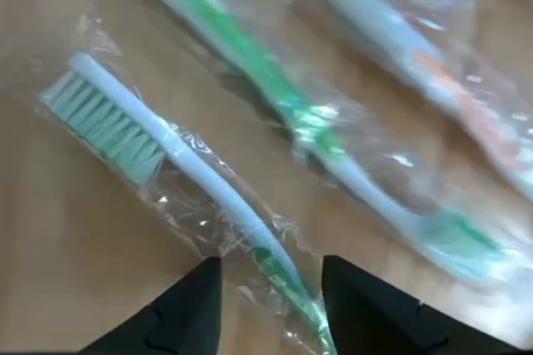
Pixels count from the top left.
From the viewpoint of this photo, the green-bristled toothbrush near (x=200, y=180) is 102 mm away.
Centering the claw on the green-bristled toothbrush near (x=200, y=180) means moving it 22 mm left and 26 mm up.
